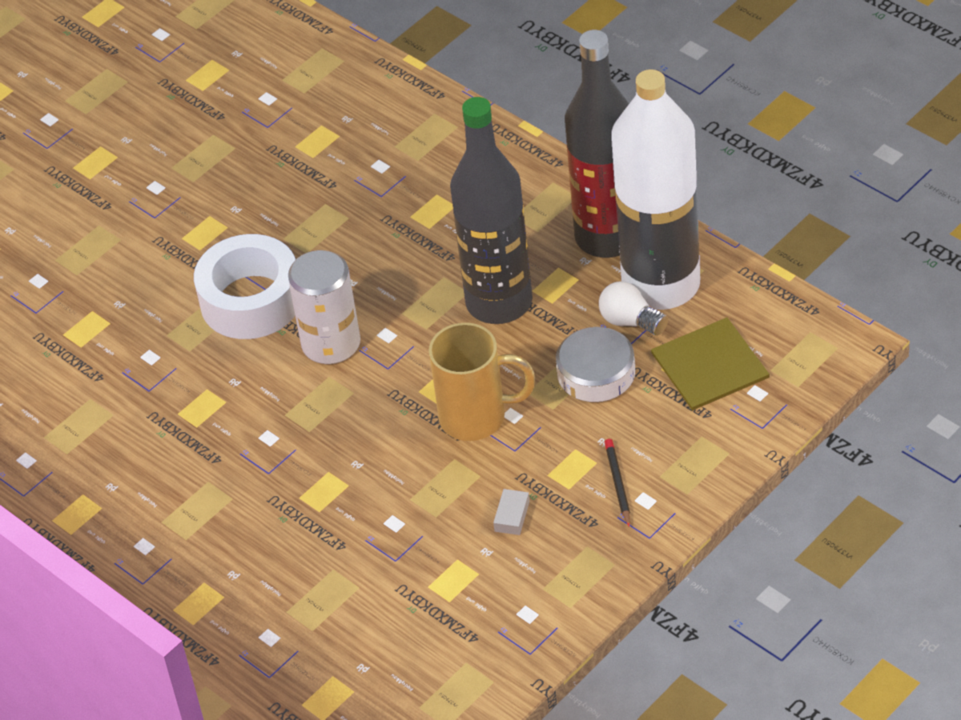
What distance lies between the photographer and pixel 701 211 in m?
4.255

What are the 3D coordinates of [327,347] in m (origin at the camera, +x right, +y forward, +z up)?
(-0.168, 3.177, 0.014)

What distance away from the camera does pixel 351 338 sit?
318.7cm

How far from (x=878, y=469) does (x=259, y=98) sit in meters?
1.021

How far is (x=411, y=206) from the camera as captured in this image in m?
3.351

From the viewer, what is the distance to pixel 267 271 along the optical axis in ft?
10.786

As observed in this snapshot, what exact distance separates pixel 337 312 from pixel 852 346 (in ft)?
1.846

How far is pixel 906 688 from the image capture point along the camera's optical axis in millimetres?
3681

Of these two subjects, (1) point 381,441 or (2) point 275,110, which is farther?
(2) point 275,110

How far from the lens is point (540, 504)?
3051mm

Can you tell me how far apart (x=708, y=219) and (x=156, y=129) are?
106.0cm

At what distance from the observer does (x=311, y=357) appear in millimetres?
3199

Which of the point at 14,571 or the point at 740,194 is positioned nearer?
the point at 14,571

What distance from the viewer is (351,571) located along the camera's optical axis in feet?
9.886

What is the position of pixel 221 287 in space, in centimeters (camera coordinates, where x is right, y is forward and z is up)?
(-29.4, 328.3, 8.2)

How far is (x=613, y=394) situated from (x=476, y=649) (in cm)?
35.3

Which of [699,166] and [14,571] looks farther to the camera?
[699,166]
